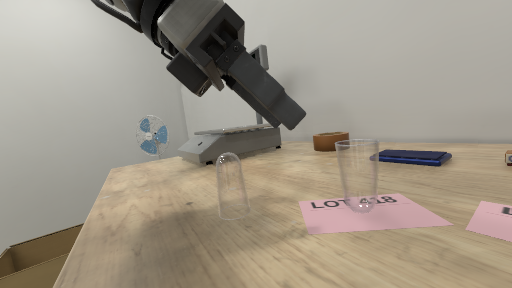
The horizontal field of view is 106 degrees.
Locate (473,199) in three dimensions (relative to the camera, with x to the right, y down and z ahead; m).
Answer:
(0.236, 0.060, 0.210)

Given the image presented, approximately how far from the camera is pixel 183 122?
251.8 cm

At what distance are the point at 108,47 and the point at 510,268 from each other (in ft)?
9.323

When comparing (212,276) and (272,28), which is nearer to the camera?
(212,276)

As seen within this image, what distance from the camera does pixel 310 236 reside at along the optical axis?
0.591ft

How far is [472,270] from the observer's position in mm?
124

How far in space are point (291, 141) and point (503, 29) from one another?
2.256 feet

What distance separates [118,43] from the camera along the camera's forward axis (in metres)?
2.118

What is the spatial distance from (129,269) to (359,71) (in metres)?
0.756

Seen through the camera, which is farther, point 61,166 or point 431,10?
point 61,166

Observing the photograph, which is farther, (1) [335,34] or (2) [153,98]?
(2) [153,98]

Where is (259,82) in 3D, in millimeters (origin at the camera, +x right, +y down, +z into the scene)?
(3, -50, 157)

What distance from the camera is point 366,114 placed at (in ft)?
2.152

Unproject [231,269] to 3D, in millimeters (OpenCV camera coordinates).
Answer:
(-19, 98, 151)

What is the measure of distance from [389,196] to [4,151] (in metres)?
2.768

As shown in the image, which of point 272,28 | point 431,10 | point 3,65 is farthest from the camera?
point 3,65

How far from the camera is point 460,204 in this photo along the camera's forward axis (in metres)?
0.203

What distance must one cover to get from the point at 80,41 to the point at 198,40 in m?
2.672

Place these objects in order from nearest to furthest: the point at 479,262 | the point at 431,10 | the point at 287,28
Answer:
the point at 479,262 < the point at 431,10 < the point at 287,28

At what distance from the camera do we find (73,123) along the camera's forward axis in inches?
75.91

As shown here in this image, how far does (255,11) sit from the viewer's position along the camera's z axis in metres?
1.042

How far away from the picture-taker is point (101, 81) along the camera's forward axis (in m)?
2.043

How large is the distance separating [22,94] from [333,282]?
8.986 feet
